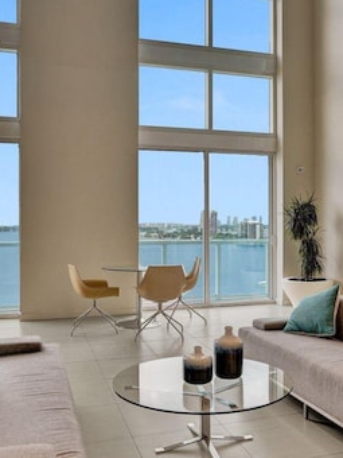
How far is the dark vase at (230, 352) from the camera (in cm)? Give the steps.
Edge pixels: (228, 325), (228, 380)
Real size ≈ 32.2 cm
Size in pixels = 380 - 325 = 55 px
Focal length ≈ 480 px
Depth = focal length × real size / size in pixels = 480 × 32.2 / 55 = 281.0 cm
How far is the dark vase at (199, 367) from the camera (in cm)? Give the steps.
Edge pixels: (197, 345), (197, 385)
Real size ≈ 23.0 cm
Size in pixels = 385 - 345 = 40 px
Depth = focal length × real size / size in pixels = 480 × 23.0 / 40 = 276.0 cm
